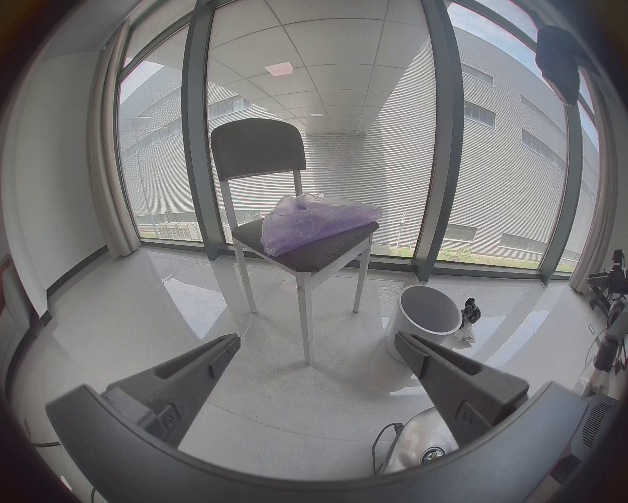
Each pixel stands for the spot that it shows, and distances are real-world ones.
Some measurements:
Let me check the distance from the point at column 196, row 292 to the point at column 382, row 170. Best guess: 1264 millimetres.
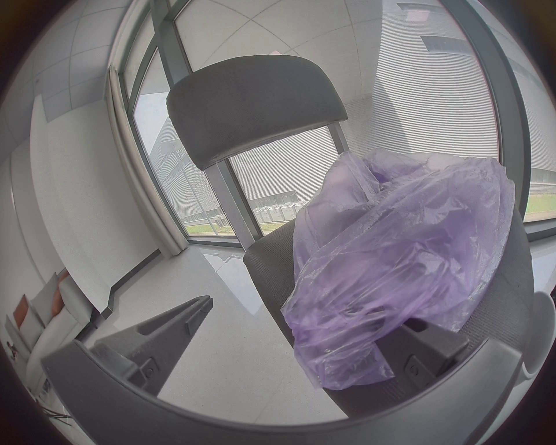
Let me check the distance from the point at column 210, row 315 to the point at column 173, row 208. Best guess: 1723 millimetres.
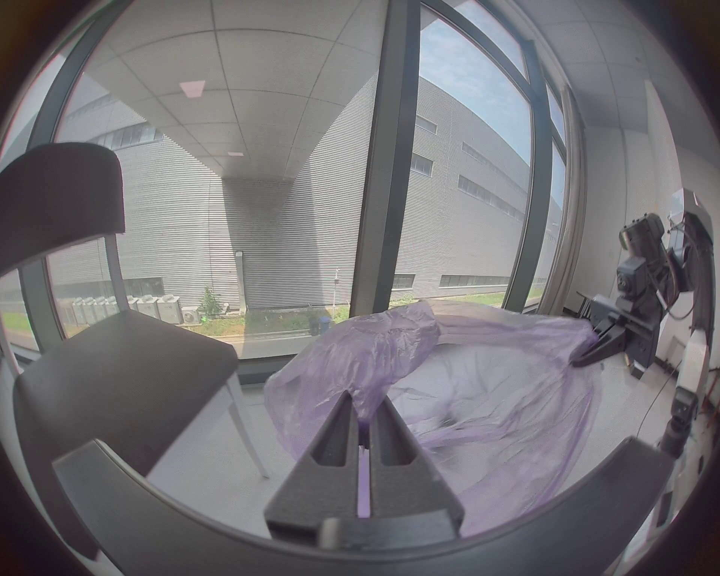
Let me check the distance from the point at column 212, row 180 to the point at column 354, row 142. Best guess: 489 millimetres.
